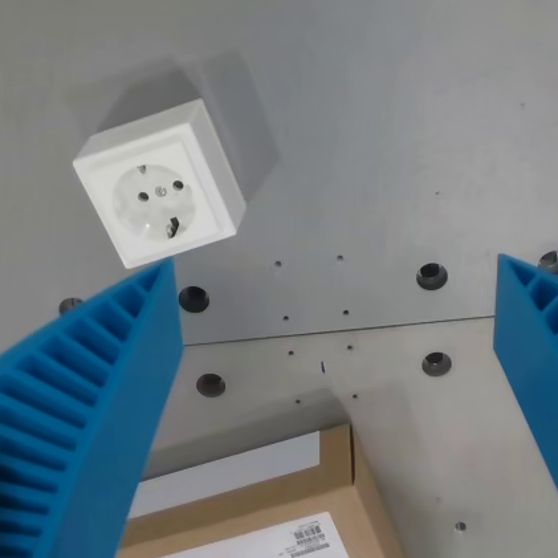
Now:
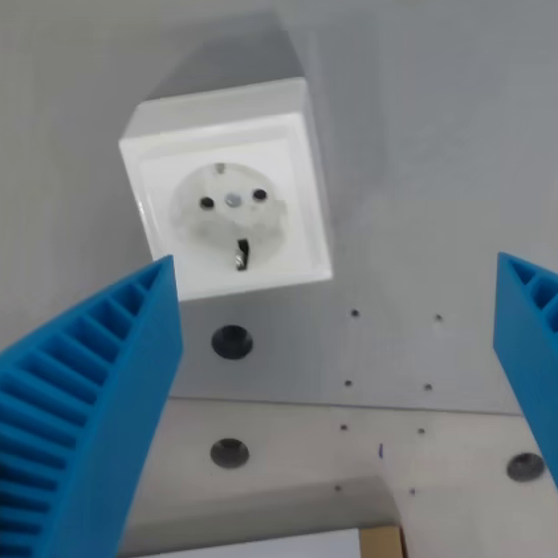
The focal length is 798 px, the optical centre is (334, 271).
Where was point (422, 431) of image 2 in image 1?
[350, 347]
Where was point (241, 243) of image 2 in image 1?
[173, 220]
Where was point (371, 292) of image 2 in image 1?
[286, 245]
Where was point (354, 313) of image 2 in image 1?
[277, 263]
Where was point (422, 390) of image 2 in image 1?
[342, 315]
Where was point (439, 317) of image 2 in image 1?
[340, 257]
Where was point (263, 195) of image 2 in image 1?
[180, 184]
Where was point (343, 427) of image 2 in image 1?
[291, 353]
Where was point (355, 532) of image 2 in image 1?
[317, 433]
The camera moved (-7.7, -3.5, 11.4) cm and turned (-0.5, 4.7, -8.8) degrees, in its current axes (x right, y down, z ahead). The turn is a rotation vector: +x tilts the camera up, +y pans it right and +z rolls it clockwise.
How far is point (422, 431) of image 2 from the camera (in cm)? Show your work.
In image 1: (350, 347)
Lens distortion: small
Corrected for the turn = (350, 347) rotated by (0.5, -4.7, 8.8) degrees = (273, 337)
Parallax in x = 273 − 422 = -149 px
Pixels from centre = 273 − 334 = -61 px
Depth = (focal length × move right − pixels from centre × move ahead) / parallax = (798 × (-7.7) − (-61) × 11.4) / (-149) = (-6144.6 − (-695.4)) / (-149) = -5449.2 / (-149) = 36.6 cm
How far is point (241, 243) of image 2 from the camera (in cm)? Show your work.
In image 1: (173, 220)
Lens distortion: small
Corrected for the turn = (173, 220) rotated by (0.5, -4.7, 8.8) degrees = (114, 182)
Parallax in x = 114 − 241 = -127 px
Pixels from centre = 114 − 334 = -220 px
Depth = (focal length × move right − pixels from centre × move ahead) / parallax = (798 × (-7.7) − (-220) × 11.4) / (-127) = (-6144.6 − (-2508)) / (-127) = -3636.6 / (-127) = 28.6 cm
